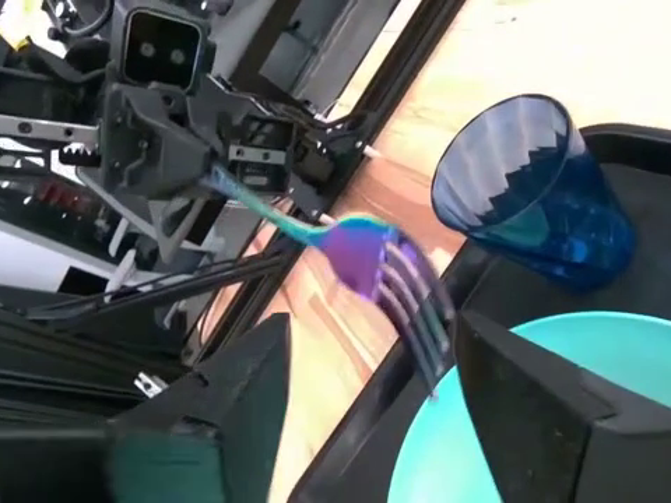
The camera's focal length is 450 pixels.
To lose sight of the cup as quickly as possible by panning, which way should the camera go, left or right?
A: right B: left
-> B: left
With columns numbered from the right edge, is the column shift that would bring the cup to the centre positive or negative?
A: negative B: positive
-> B: positive
Seen through the back of a slide of this image, which side holds the round turquoise plate @ column 664, row 358, left or right?
A: right B: left
-> B: left
